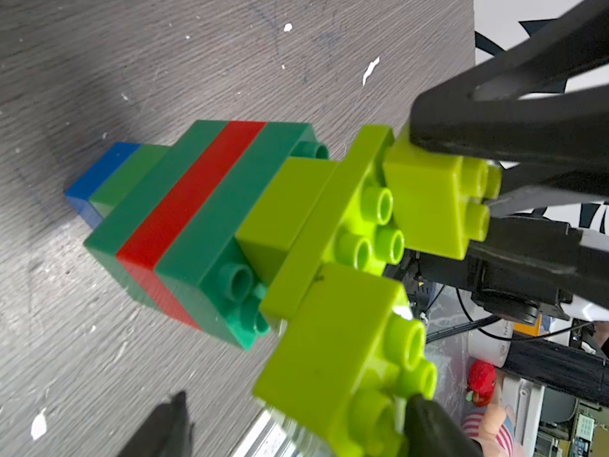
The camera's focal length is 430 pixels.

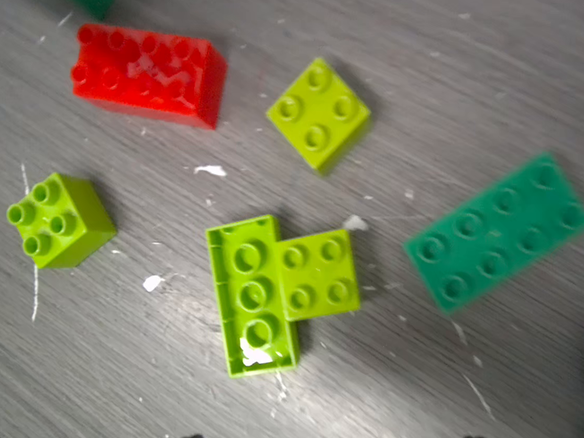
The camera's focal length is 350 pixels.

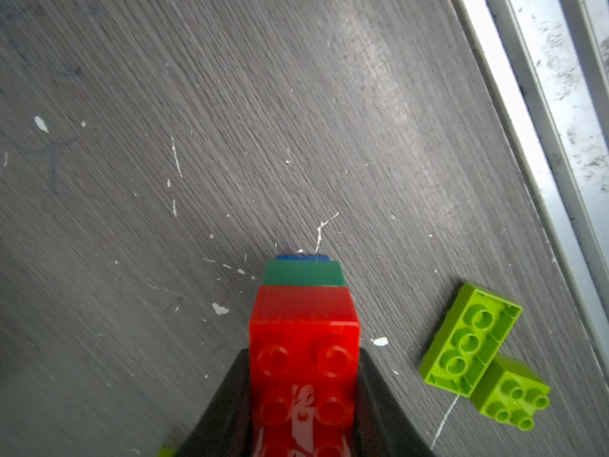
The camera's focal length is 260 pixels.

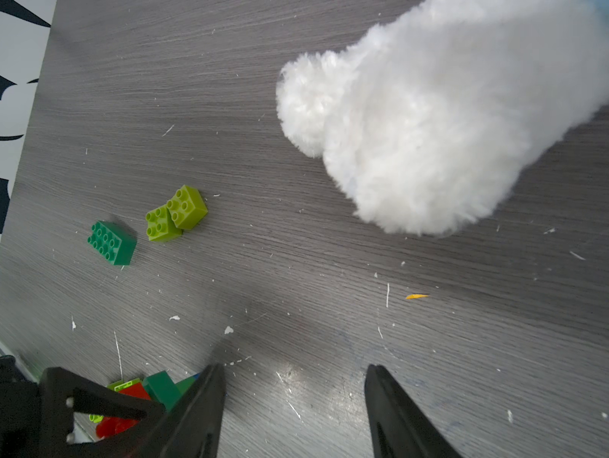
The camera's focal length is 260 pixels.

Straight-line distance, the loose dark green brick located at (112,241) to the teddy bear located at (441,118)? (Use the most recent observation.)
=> Looks like 37.3 cm.
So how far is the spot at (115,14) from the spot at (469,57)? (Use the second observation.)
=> Close to 17.8 cm.
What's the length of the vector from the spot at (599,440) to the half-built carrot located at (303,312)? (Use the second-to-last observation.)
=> My estimate is 27.6 cm.
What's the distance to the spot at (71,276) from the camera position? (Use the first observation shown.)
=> Around 17.9 cm.
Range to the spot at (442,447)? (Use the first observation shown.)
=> Looks like 7.7 cm.
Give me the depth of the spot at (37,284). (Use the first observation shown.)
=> Estimated at 16.9 cm.
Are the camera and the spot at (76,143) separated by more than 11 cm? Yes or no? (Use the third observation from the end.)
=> yes
